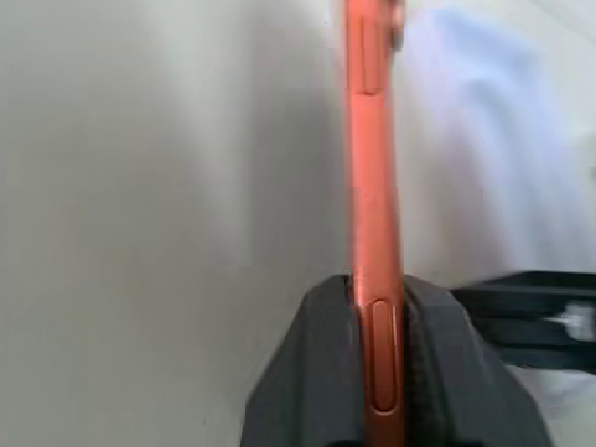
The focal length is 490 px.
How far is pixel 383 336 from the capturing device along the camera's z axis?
0.240 feet

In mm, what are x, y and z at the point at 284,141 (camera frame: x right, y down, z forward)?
(-4, -27, 163)

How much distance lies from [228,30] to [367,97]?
0.09 metres

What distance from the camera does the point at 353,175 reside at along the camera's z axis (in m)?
0.09

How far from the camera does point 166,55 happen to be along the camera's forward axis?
5.82 inches

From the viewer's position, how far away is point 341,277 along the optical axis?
89mm

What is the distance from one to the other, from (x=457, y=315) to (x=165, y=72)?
0.11 meters

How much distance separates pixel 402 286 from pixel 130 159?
8.3cm

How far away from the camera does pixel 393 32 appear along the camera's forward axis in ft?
0.33

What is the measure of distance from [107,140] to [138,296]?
0.04 meters

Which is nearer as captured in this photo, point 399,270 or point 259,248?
point 399,270

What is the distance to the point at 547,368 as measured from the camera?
0.15m

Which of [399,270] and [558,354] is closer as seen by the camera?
[399,270]

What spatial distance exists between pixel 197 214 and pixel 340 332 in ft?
0.25

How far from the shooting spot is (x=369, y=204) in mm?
84

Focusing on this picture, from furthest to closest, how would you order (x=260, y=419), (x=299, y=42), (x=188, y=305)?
(x=299, y=42) > (x=188, y=305) > (x=260, y=419)

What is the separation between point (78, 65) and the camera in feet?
0.43

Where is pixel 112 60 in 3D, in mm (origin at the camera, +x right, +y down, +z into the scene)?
(-50, -44, 137)

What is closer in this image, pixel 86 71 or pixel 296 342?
pixel 296 342

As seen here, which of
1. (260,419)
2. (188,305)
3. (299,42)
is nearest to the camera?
(260,419)

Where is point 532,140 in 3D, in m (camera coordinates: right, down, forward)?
(0.130, -0.046, 0.267)

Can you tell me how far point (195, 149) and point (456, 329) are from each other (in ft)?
0.32

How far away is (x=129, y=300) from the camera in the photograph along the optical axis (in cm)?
11.7
